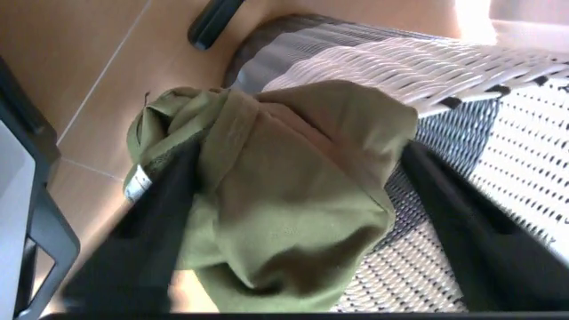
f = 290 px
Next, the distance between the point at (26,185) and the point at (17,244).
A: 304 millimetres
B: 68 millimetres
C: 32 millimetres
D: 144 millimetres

B

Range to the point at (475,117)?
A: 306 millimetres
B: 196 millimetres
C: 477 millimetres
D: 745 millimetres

C

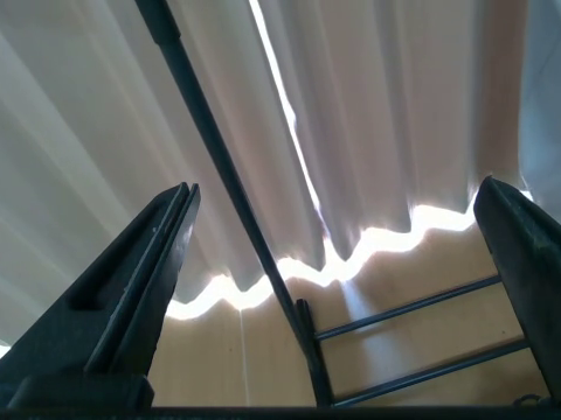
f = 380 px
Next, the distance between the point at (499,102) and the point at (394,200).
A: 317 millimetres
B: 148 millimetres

A

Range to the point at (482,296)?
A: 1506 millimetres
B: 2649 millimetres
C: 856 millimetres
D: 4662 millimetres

C

